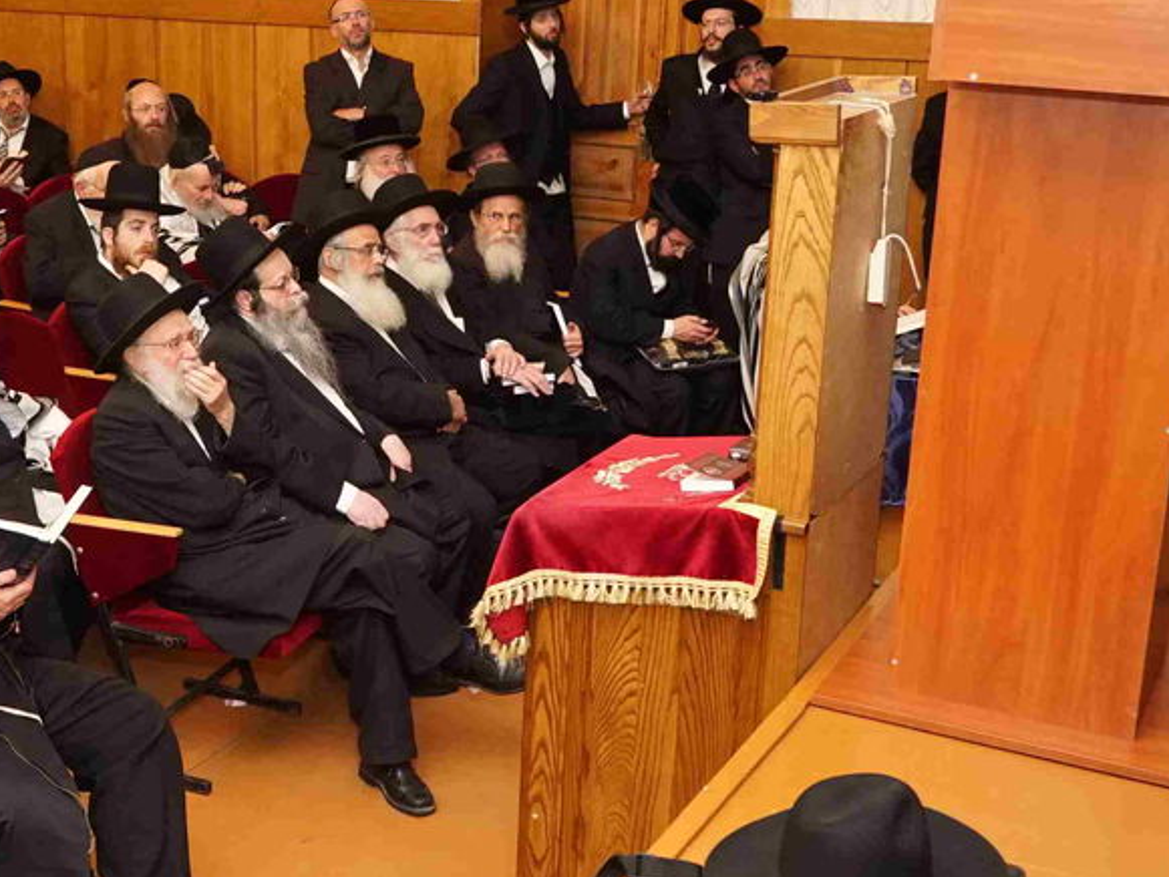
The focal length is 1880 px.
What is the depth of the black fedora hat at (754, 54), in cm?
642.0
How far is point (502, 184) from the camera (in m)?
6.58
